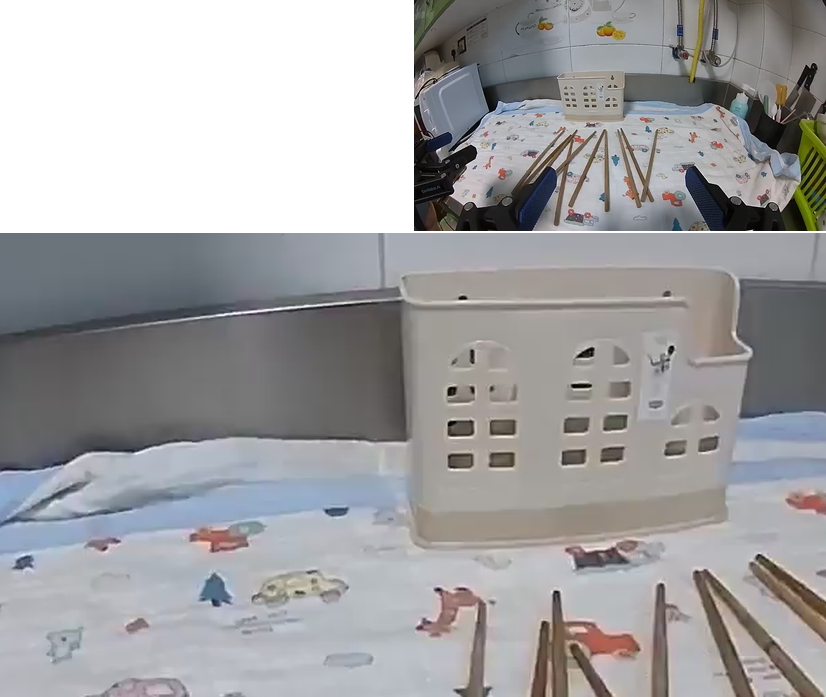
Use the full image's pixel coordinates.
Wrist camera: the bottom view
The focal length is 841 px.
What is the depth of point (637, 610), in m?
0.418
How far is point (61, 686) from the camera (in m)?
0.370
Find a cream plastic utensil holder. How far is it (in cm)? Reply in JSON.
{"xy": [572, 409], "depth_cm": 43.5}
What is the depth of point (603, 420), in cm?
44.2
